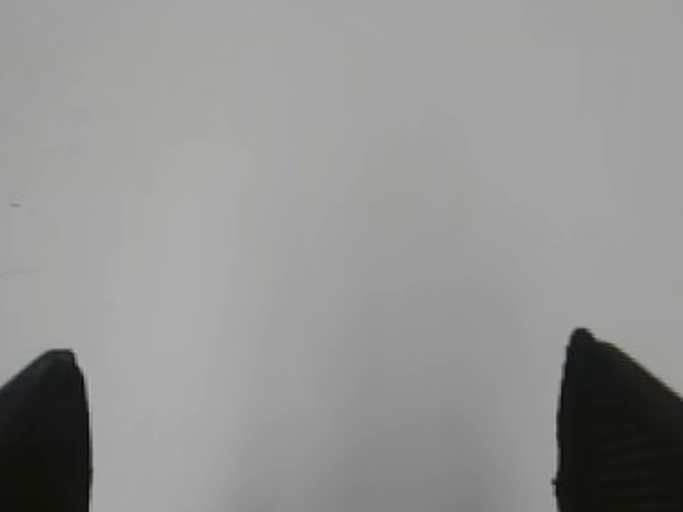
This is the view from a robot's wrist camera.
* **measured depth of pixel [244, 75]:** 45.0 centimeters
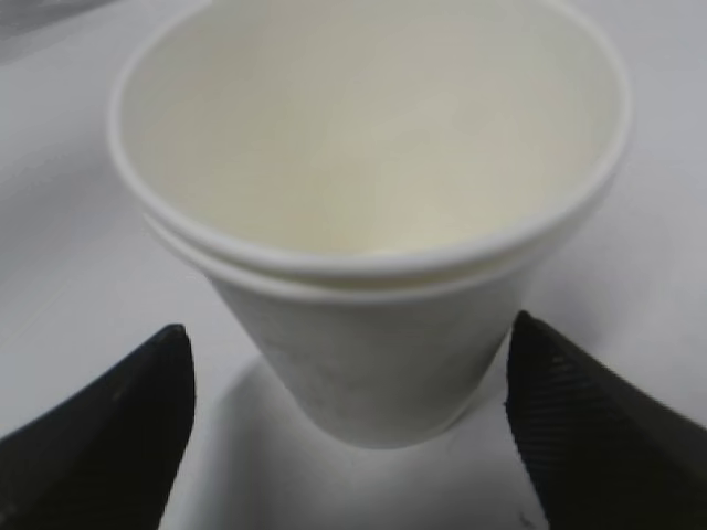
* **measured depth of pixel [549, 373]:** 10.1 centimeters
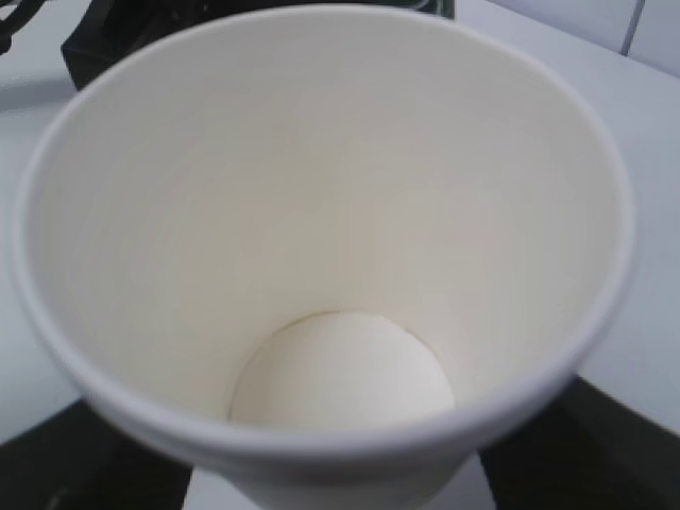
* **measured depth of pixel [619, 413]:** 7.6 centimeters
